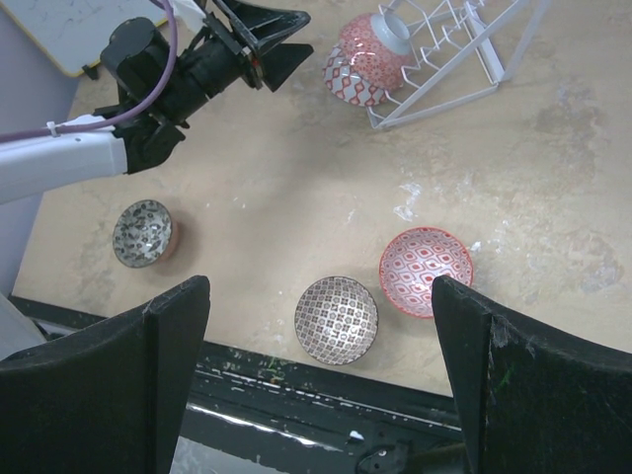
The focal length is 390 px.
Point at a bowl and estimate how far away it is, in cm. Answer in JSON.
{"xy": [337, 310], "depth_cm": 53.0}
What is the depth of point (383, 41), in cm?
50.3
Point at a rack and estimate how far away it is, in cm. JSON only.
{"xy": [437, 29], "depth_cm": 63.3}
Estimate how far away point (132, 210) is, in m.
0.66
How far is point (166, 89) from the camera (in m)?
0.44
